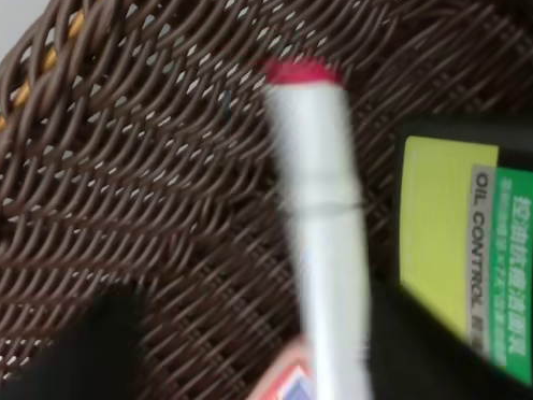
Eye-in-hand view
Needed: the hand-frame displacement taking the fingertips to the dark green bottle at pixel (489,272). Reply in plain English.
In gripper coordinates, the offset from the fingertips to the dark green bottle at pixel (489,272) is 4.8 cm to the right, 0.0 cm up and 1.0 cm forward.

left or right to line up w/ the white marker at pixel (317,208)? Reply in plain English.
In the photo, the white marker at pixel (317,208) is found to the right of the gripper.

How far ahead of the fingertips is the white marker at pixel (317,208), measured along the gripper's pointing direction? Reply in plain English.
The axial distance from the jaws to the white marker at pixel (317,208) is 5.5 cm.

